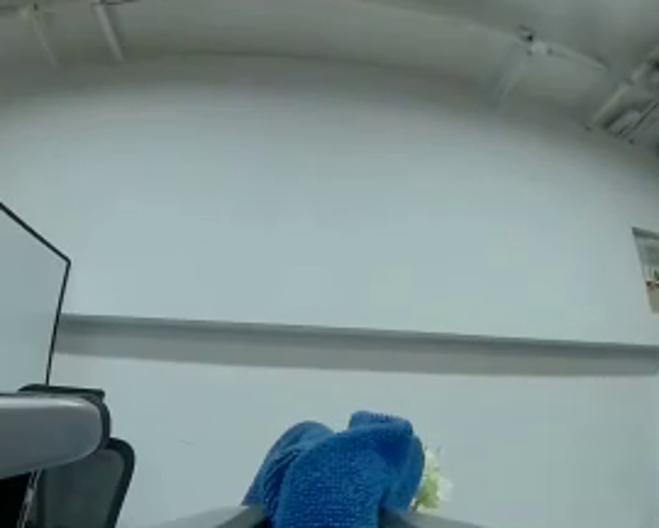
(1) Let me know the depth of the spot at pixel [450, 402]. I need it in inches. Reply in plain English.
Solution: The camera sees the spot at pixel [450, 402] at a depth of 59.1 inches.
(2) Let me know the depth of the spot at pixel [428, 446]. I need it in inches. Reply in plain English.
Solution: The camera sees the spot at pixel [428, 446] at a depth of 55.6 inches.
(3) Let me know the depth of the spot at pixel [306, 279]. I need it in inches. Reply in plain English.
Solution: The camera sees the spot at pixel [306, 279] at a depth of 58.9 inches.
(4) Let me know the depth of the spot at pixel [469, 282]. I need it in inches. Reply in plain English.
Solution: The camera sees the spot at pixel [469, 282] at a depth of 62.1 inches.
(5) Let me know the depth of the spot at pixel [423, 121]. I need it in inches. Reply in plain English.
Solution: The camera sees the spot at pixel [423, 121] at a depth of 75.3 inches.
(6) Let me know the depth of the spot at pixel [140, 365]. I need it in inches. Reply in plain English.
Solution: The camera sees the spot at pixel [140, 365] at a depth of 56.7 inches.
